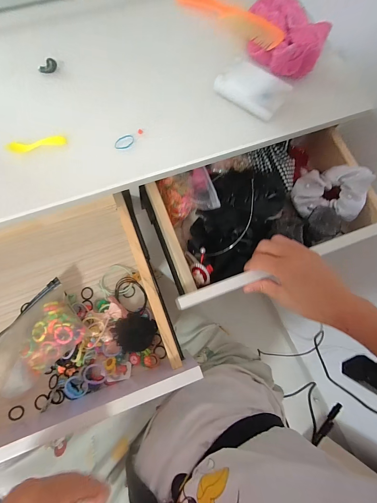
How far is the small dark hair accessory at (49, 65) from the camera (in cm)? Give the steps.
Edge pixels: (38, 67), (57, 67)
Real span ≈ 2.9 cm
Span in the image = 57 - 38 = 19 px
Focal length ≈ 230 px
Depth = focal length × real span / span in the image = 230 × 2.9 / 19 = 35.1 cm
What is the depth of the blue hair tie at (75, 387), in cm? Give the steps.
Edge pixels: (63, 387), (88, 387)
Real span ≈ 3.7 cm
Span in the image = 88 - 63 = 25 px
Depth = focal length × real span / span in the image = 230 × 3.7 / 25 = 34.0 cm
